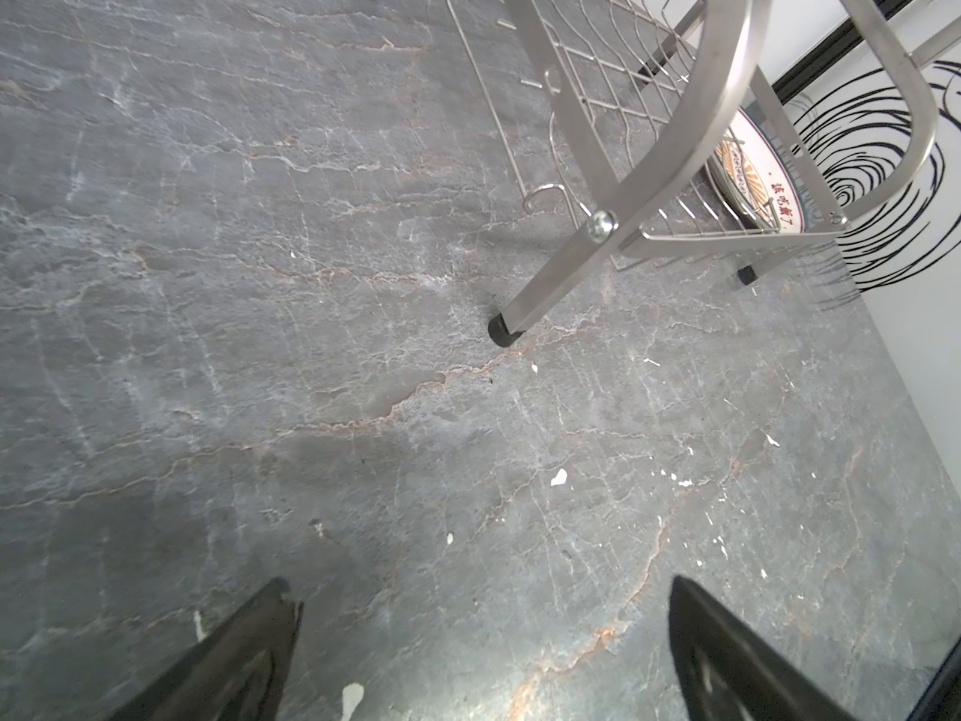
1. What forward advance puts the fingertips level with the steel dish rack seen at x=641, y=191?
About 78 mm
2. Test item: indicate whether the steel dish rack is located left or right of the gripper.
Right
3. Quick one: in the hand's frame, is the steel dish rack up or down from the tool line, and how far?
Up: 76 mm
